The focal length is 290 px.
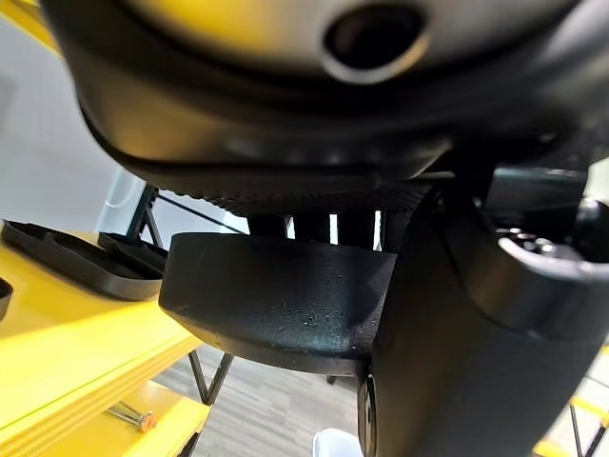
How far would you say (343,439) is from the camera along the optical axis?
57.6 cm

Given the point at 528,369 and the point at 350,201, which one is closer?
the point at 528,369

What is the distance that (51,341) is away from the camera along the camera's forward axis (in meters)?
0.300

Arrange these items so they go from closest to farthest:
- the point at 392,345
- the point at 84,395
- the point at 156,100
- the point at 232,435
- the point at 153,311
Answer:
the point at 156,100 < the point at 392,345 < the point at 84,395 < the point at 153,311 < the point at 232,435

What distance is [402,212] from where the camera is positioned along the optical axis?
0.306 ft

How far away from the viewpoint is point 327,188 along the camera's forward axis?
6.7cm

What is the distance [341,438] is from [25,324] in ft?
1.799

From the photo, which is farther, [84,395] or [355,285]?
[84,395]

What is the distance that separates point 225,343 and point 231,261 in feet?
0.095

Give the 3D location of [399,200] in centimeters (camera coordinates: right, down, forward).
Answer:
(2.4, -1.2, 8.2)

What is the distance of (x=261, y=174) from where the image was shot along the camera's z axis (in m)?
0.063

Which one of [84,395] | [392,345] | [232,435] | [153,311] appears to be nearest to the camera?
[392,345]

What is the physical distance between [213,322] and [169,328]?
0.403 meters

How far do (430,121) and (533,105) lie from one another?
0.66 inches

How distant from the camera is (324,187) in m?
0.066

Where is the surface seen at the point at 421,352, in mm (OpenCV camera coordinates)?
(25, 26, 67)

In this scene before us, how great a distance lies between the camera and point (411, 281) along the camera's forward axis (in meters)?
0.071

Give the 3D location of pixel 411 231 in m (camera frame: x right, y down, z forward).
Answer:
(0.025, -0.003, 0.072)

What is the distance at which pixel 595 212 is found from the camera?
55mm

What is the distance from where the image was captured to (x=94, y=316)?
0.378 metres

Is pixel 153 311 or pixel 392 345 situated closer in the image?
pixel 392 345

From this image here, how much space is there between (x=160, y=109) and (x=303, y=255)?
62 mm

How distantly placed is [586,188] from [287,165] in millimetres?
63
